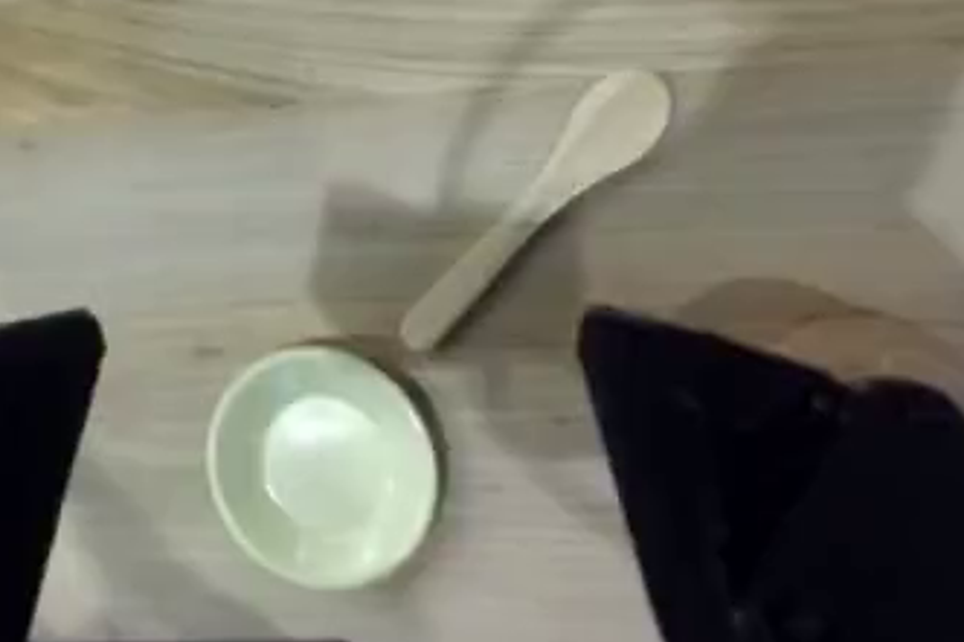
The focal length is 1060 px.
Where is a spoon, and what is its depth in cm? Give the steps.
Position in the image: (538, 207)
Opposite edges: (402, 337), (660, 78)
Span in the image = √((660 - 402)² + (337 - 78)²) = 366 px
Real span ≈ 11.1 cm
Distance = focal length · real span / span in the image = 1060 · 11.1 / 366 = 32.1 cm
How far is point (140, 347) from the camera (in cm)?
37.7
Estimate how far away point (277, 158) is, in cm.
35.4
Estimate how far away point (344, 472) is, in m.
0.35
